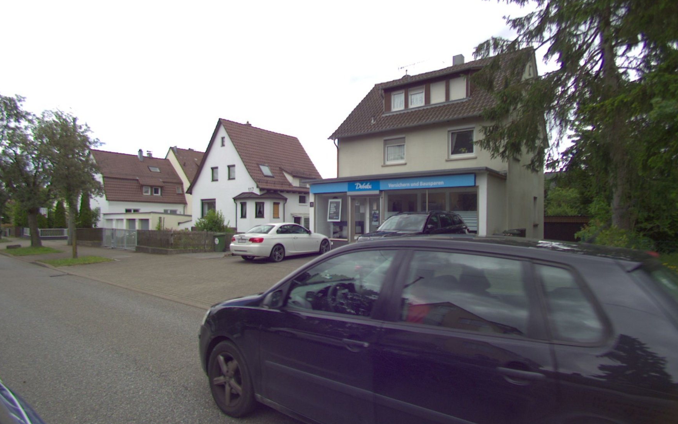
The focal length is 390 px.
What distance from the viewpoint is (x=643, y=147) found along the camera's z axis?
9327 millimetres

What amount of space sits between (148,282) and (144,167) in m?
44.6

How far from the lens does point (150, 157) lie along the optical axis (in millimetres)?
51508

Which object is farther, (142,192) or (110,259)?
(142,192)

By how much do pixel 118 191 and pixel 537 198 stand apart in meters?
43.1

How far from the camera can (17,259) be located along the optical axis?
732 inches

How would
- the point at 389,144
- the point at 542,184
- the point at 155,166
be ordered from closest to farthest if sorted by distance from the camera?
the point at 389,144 < the point at 542,184 < the point at 155,166

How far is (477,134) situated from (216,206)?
22.1 meters

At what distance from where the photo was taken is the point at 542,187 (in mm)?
21816

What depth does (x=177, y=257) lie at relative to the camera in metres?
16.5

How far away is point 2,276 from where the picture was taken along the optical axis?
39.8ft

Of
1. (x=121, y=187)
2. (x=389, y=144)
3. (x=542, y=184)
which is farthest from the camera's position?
(x=121, y=187)

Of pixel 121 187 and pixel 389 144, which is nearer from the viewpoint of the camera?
pixel 389 144

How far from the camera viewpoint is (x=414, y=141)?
59.1 ft

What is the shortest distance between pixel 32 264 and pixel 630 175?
21.1m

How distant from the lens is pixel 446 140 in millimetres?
17155

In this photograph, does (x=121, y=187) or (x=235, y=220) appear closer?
(x=235, y=220)

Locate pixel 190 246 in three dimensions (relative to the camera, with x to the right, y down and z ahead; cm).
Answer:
(-712, 158, 1820)

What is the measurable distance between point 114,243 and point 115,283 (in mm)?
13999

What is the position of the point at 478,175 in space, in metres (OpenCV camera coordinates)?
(4.97, -1.28, 13.94)

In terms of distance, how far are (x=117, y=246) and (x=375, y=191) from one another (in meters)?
15.8

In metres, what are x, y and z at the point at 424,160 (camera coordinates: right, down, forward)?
(3.88, -2.29, 17.74)

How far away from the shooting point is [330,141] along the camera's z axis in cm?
2019
